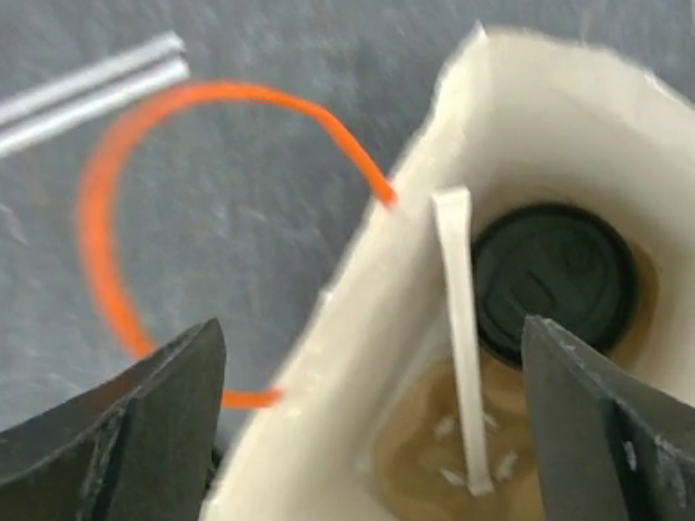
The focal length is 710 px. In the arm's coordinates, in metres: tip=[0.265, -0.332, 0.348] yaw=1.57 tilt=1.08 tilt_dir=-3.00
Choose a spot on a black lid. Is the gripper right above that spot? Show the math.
Black lid: at (556, 263)
Going straight down, the gripper lands at: (498, 361)
Gap right in the picture ≈ 0.037 m
Gap up in the picture ≈ 0.046 m
Picture right, in the arm's axes = (cos(yaw), sin(yaw)) = (cos(1.57), sin(1.57)) = (0.001, 1.000)
Picture up, in the arm's axes = (-sin(yaw), cos(yaw)) = (-1.000, 0.001)
Move = gap right × picture right + gap up × picture up = 0.037 × (0.001, 1.000) + 0.046 × (-1.000, 0.001) = (-0.046, 0.037) m
New position = tip + move = (0.265, -0.332) + (-0.046, 0.037) = (0.219, -0.295) m
Length of the move = √((-0.046)² + 0.037²) = 0.059 m
Lined up (within 0.02 m)? 0.059 ≥ 0.02, so no
